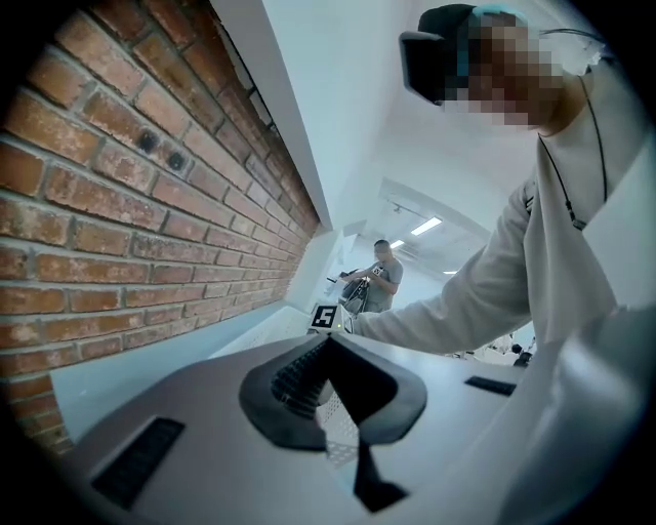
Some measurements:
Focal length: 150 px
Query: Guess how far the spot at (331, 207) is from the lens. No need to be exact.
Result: 0.90 m.
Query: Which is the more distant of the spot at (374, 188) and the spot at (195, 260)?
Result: The spot at (374, 188).
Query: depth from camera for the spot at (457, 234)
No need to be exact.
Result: 3.26 m.
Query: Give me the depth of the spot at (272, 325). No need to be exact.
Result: 0.37 m.
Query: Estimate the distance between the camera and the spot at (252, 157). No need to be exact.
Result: 0.38 m.
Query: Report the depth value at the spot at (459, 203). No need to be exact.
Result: 1.28 m.
